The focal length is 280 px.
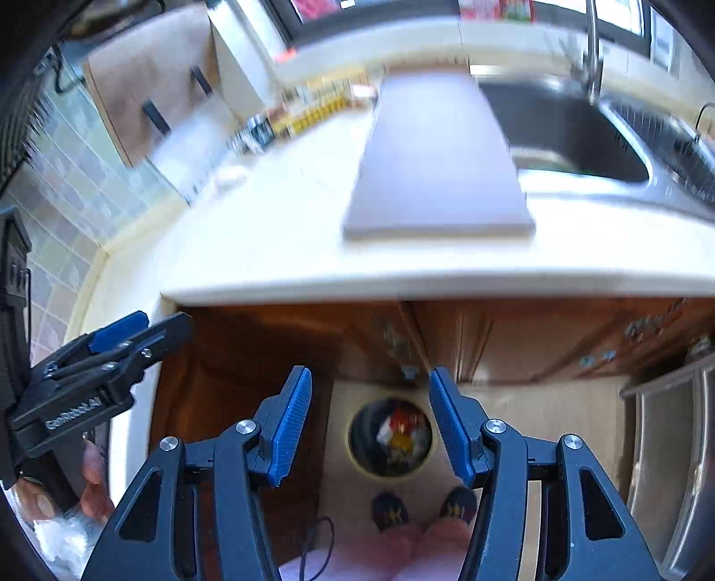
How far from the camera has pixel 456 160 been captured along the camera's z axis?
0.24 m

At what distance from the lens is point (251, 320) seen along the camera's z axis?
0.41 m

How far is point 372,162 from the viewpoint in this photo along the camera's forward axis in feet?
0.89

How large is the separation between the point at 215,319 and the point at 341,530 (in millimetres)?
856

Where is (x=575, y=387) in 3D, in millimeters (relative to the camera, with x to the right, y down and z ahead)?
(730, 287, 737)

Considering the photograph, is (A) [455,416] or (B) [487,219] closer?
(A) [455,416]

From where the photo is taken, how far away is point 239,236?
29.6 centimetres

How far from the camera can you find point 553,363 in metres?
0.52

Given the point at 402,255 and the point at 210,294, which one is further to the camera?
the point at 210,294

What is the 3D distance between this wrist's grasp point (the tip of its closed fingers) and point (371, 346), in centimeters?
29.6

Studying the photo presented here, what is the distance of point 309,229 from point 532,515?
103.7 centimetres

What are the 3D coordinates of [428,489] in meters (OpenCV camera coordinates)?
(0.199, 0.605, 0.750)

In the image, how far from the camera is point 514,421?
762 millimetres

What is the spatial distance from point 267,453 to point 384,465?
806mm

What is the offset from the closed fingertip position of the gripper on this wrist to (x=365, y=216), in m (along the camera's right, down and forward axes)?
(-0.003, -0.115, 0.107)

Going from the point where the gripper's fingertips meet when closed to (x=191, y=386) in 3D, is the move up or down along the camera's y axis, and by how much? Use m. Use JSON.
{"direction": "down", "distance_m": 0.101}

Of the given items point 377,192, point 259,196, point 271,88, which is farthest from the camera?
point 271,88

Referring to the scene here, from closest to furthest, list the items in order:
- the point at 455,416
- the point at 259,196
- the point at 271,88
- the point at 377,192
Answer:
the point at 455,416, the point at 377,192, the point at 259,196, the point at 271,88

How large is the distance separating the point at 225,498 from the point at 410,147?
1.068ft

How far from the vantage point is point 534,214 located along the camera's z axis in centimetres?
20.1

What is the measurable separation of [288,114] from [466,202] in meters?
0.36

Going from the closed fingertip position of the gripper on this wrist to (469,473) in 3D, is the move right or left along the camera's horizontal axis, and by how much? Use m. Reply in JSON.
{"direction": "right", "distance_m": 0.027}

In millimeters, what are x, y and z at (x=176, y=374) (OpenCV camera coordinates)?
(-306, 109, 353)

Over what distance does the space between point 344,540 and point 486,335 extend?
0.91 meters

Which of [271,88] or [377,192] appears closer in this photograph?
[377,192]

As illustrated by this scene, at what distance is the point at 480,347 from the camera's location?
1.421 feet

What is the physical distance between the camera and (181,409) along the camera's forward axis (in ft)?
1.17
